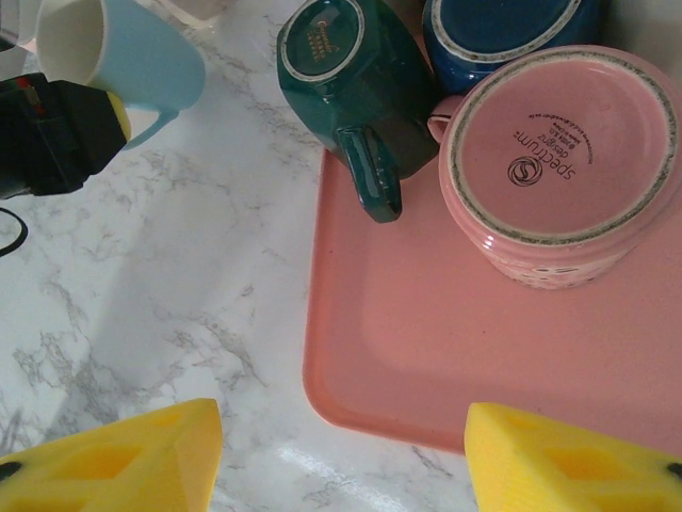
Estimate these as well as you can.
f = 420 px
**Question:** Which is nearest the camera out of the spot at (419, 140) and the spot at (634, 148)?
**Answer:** the spot at (634, 148)

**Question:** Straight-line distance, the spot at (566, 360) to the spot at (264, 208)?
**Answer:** 9.7 in

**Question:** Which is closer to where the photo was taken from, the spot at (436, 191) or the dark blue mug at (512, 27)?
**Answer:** the dark blue mug at (512, 27)

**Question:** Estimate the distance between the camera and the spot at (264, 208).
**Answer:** 13.9 in

